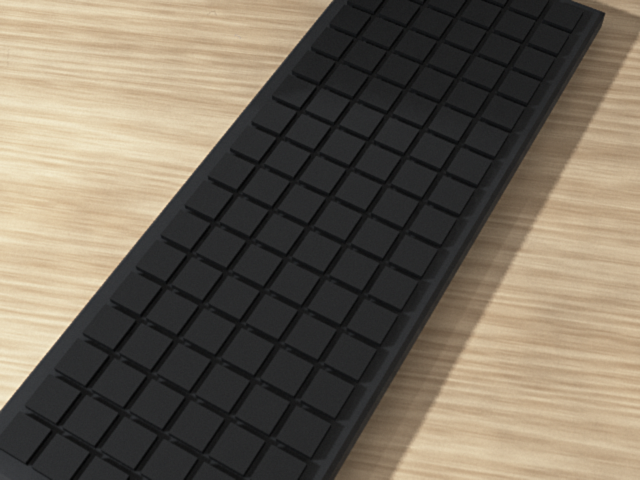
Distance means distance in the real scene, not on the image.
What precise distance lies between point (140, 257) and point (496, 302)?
15.9 centimetres

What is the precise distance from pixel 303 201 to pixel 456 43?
125 mm

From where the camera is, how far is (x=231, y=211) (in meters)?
0.458

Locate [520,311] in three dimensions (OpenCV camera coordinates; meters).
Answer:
(0.089, 0.032, 0.447)

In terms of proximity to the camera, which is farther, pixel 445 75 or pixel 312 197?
pixel 445 75

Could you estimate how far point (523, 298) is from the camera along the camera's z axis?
45.1 cm

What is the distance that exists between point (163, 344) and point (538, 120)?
0.692ft

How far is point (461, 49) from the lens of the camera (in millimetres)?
516

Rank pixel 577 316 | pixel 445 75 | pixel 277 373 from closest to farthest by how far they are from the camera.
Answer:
pixel 277 373, pixel 577 316, pixel 445 75

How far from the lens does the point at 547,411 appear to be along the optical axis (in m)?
0.421

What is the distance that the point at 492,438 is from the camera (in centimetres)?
41.4

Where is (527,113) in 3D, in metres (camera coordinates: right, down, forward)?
(0.101, -0.062, 0.493)

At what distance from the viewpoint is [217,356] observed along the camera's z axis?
0.421 metres

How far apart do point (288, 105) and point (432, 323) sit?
0.132 metres

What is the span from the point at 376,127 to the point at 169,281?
0.126 m

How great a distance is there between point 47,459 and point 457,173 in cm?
21.9

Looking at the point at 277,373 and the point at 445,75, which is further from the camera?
the point at 445,75

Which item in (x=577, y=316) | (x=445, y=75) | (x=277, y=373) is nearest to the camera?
(x=277, y=373)

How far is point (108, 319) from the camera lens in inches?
16.83

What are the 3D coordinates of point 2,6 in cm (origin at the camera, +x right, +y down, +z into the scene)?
(-17.5, -12.9, 55.7)

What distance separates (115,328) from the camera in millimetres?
425

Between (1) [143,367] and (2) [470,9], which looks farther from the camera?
(2) [470,9]

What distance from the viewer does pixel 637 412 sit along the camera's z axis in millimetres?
420
